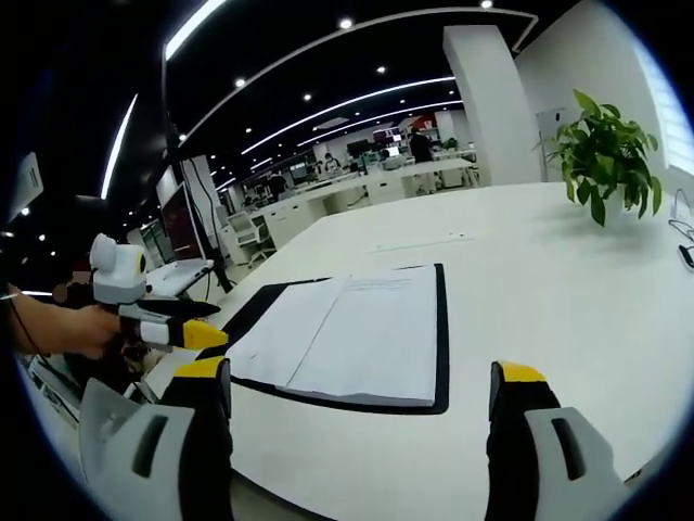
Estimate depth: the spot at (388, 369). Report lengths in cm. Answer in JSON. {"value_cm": 25.2}
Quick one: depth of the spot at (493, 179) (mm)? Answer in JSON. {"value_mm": 2188}
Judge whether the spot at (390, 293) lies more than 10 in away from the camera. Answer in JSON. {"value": true}
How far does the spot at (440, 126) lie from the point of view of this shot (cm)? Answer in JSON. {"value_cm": 542.7}
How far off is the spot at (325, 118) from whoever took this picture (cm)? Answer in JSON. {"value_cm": 523.9}
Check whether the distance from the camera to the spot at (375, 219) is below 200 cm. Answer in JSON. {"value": true}
